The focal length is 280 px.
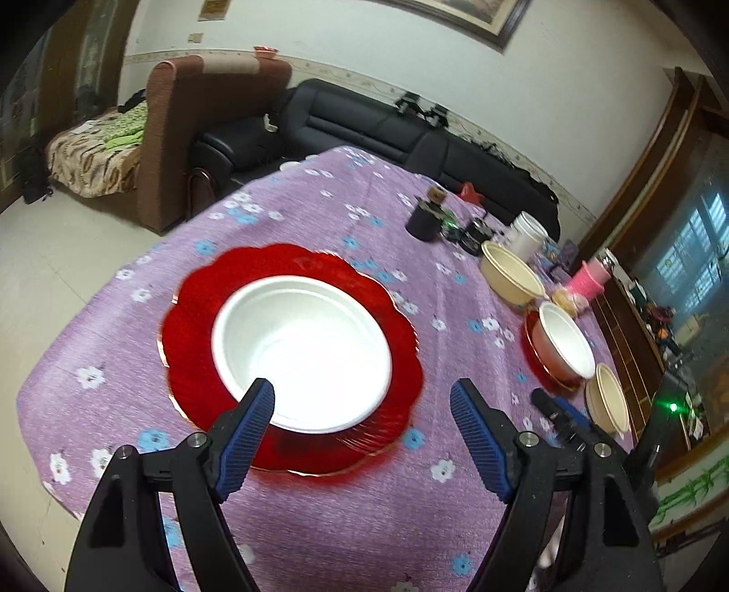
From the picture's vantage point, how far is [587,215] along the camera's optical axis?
4.729 feet

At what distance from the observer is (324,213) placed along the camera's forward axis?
0.401 meters

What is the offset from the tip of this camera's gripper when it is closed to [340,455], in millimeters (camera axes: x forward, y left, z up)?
(25, 13, -56)

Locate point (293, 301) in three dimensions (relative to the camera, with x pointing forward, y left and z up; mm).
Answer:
(236, 60, 5)

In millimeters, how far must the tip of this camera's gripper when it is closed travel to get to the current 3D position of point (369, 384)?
73

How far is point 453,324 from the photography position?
34.9 cm

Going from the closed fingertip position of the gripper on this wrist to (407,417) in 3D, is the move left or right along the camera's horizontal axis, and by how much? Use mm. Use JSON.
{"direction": "right", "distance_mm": 32}

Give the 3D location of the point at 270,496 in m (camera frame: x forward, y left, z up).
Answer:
(0.149, 0.062, -0.126)

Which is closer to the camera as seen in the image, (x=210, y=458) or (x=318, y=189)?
(x=210, y=458)

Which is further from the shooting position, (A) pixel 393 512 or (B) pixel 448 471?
(B) pixel 448 471

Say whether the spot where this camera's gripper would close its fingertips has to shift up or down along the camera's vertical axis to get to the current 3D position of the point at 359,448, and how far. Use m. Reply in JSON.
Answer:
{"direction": "down", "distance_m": 0.055}

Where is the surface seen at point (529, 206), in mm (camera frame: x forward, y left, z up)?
(1371, -988, 598)

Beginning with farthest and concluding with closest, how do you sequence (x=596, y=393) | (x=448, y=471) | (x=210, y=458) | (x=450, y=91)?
(x=450, y=91) → (x=596, y=393) → (x=448, y=471) → (x=210, y=458)

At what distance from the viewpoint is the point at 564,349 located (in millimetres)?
401

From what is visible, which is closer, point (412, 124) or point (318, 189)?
point (318, 189)

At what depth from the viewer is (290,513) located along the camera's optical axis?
0.145 meters

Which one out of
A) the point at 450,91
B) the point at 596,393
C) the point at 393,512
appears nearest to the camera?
the point at 393,512

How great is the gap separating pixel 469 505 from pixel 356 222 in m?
0.400

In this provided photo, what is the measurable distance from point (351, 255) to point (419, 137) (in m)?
1.282

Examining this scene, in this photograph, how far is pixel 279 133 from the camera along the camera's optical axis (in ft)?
4.239

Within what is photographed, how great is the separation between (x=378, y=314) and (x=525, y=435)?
187mm

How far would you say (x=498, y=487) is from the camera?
0.062 metres

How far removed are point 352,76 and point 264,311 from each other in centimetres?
176.8

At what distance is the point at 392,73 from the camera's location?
123.2 cm

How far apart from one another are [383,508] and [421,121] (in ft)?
5.476

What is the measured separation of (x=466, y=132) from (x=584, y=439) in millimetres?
1760

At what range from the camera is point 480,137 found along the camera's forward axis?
4.514 feet
